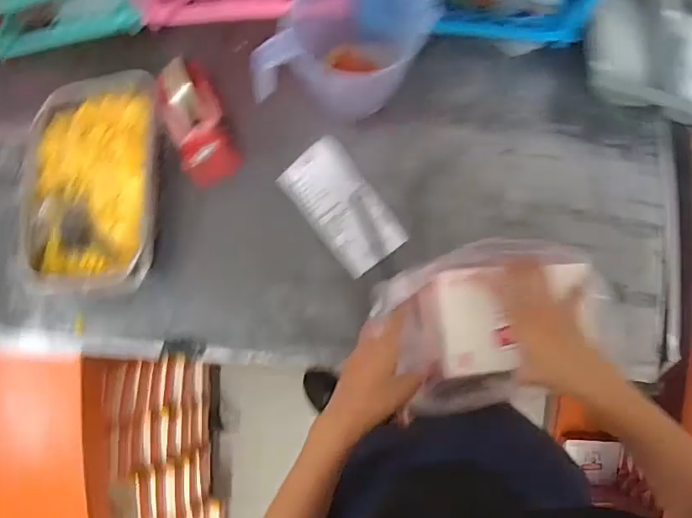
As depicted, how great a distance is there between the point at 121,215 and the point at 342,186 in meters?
0.307

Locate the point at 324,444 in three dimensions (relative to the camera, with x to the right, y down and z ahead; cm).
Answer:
(-1.9, 16.1, 42.9)

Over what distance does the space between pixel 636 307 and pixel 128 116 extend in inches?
30.46

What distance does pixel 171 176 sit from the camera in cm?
67.9

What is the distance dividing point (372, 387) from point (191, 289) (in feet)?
1.147

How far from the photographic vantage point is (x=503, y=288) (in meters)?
0.516

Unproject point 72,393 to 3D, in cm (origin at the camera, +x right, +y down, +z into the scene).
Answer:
(-41.5, 18.3, 68.2)

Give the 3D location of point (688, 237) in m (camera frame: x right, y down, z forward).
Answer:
(0.515, -0.059, 0.663)

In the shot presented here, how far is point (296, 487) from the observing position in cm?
41.0

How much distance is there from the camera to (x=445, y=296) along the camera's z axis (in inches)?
20.84

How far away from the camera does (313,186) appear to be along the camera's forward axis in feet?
2.250

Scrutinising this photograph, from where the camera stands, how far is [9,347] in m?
0.697

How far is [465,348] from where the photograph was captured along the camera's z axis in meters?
0.514

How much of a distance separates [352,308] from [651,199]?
47.7 centimetres

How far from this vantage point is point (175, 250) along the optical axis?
704 millimetres

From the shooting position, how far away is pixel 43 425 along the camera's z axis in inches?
26.85

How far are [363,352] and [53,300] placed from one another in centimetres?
50.1
